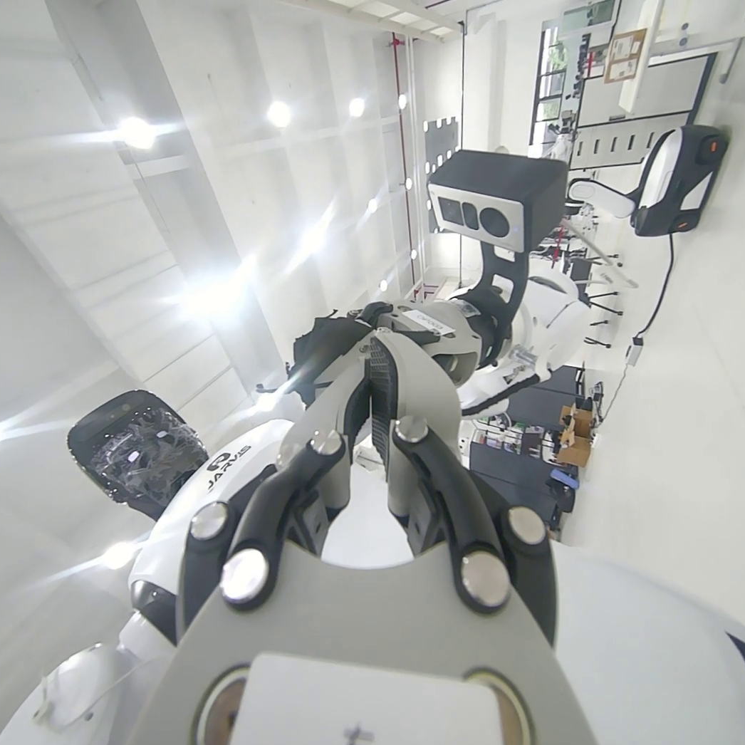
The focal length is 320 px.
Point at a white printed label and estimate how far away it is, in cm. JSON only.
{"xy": [296, 704], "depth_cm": 4.6}
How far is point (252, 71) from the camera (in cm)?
452.6
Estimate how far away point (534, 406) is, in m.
4.487
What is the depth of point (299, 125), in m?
5.257
